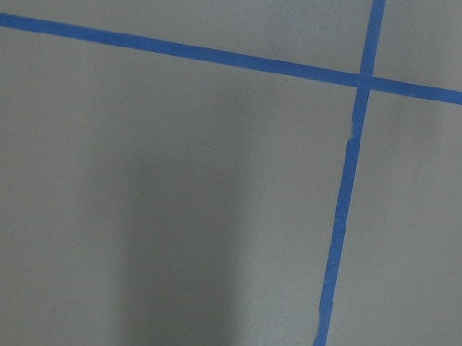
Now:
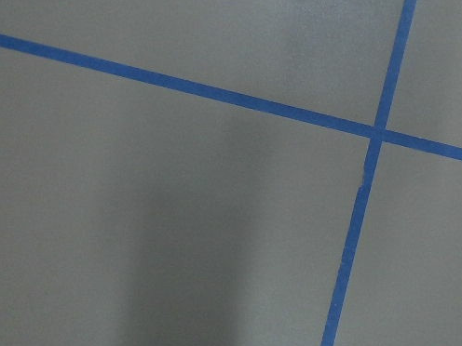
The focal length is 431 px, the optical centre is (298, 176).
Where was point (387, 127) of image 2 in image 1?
[373, 74]
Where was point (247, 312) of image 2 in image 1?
[242, 275]
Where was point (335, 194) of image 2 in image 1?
[324, 149]
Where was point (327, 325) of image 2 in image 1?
[325, 283]
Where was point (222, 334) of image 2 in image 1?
[218, 299]
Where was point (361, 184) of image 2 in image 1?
[351, 136]
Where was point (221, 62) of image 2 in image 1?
[194, 18]
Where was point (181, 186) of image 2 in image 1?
[163, 152]
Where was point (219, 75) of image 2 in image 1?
[193, 32]
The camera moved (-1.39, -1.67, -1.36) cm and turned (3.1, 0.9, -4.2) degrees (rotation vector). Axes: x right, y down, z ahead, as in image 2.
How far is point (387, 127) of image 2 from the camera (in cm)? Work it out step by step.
In image 1: (373, 74)
Lens distortion: small
Corrected for the turn = (373, 74) rotated by (-3.1, -0.9, 4.2) degrees = (372, 104)
Parallax in y = 104 - 127 = -23 px
Pixels from centre = 104 - 176 = -72 px
Depth = (focal length × move down - pixels from centre × move ahead) / parallax = (431 × (-1.67) - (-72) × (-1.36)) / (-23) = (-719.77 - 97.92) / (-23) = -817.69 / (-23) = 35.6 cm
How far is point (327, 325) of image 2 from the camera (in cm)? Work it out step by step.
In image 1: (325, 283)
Lens distortion: small
Corrected for the turn = (325, 283) rotated by (-3.1, -0.9, 4.2) degrees = (310, 309)
Parallax in x = 310 - 327 = -17 px
Pixels from centre = 310 - 298 = 12 px
Depth = (focal length × move right - pixels from centre × move ahead) / parallax = (431 × (-1.39) - 12 × (-1.36)) / (-17) = (-599.09 - (-16.32)) / (-17) = -582.77 / (-17) = 34.3 cm
